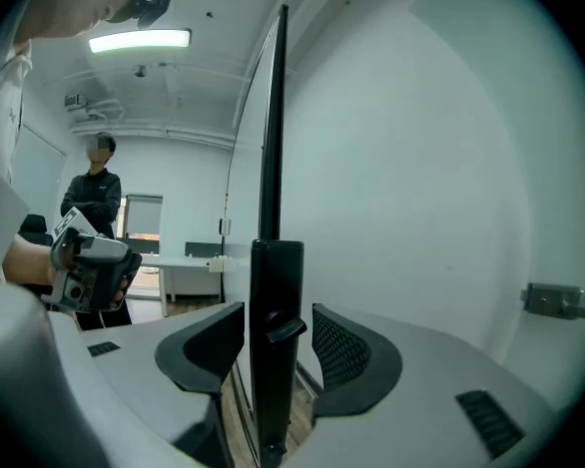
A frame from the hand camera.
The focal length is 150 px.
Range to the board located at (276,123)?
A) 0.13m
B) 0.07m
A) 0.13m
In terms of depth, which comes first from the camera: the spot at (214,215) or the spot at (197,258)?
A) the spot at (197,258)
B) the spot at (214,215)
A) the spot at (197,258)
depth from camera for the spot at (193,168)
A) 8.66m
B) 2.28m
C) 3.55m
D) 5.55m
B) 2.28m
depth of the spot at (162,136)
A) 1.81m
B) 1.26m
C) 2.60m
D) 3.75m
A) 1.81m
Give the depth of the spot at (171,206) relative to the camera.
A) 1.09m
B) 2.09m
B) 2.09m
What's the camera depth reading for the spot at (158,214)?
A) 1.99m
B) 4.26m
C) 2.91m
A) 1.99m
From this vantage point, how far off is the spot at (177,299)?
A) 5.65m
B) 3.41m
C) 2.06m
C) 2.06m
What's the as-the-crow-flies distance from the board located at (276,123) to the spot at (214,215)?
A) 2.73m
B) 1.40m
A) 2.73m
